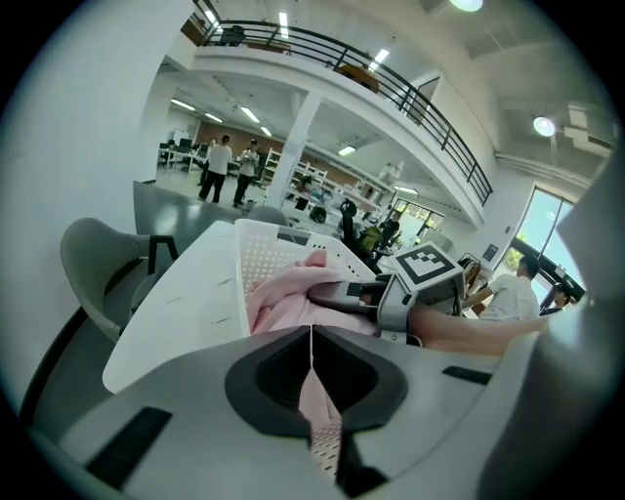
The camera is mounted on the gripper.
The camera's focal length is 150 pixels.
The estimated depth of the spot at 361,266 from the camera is 328 mm.
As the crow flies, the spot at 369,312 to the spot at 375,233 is 2339 mm.
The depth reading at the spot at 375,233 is 2250 mm.
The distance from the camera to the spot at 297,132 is 1932 mm.
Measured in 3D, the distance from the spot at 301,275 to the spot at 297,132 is 2585 mm.
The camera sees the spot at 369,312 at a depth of 150 mm.
